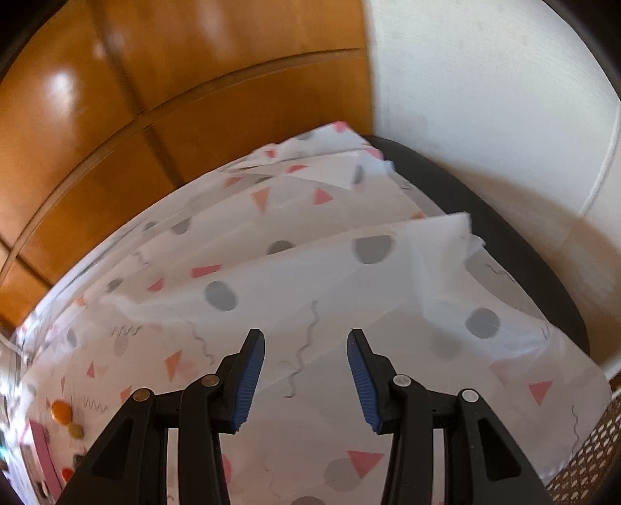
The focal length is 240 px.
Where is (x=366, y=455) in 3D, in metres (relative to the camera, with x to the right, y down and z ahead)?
(0.046, 0.140, 0.137)

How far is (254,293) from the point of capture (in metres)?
0.201

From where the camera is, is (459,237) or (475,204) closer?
(459,237)

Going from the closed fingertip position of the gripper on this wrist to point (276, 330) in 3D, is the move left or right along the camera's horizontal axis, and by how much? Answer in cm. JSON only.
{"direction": "left", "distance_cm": 2.7}

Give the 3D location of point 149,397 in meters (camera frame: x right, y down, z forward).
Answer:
(-0.055, 0.045, 0.061)

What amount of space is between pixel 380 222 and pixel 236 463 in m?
0.283

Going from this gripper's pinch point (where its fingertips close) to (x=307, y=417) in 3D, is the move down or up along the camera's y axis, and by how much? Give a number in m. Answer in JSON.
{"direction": "down", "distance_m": 0.079}

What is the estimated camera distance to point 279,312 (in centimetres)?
20.6

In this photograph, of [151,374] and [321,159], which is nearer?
[151,374]

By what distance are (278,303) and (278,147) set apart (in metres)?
0.231

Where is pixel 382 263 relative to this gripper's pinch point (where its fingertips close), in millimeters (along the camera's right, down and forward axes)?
(59, -42, 49)

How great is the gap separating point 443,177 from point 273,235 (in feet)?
0.884

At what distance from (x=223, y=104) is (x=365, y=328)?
356 millimetres

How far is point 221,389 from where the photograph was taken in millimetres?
73

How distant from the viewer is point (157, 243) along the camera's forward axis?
258 mm

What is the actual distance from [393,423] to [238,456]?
0.161 meters

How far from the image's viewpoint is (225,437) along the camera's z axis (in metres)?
0.159

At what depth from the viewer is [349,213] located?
27.1 centimetres

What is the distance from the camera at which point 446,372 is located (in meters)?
0.159

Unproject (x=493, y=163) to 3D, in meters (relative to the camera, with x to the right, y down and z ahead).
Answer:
(0.265, -0.150, 0.233)

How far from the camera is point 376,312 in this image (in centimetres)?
19.5

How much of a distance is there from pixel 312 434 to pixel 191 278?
20.6 centimetres

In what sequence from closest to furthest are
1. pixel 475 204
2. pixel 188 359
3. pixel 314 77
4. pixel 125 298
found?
pixel 188 359 → pixel 125 298 → pixel 475 204 → pixel 314 77

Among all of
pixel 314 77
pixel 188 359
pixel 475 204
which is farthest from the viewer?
pixel 314 77

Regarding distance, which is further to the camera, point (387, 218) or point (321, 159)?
point (321, 159)

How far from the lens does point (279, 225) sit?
0.274 meters

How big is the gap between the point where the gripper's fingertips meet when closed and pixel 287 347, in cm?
7.5
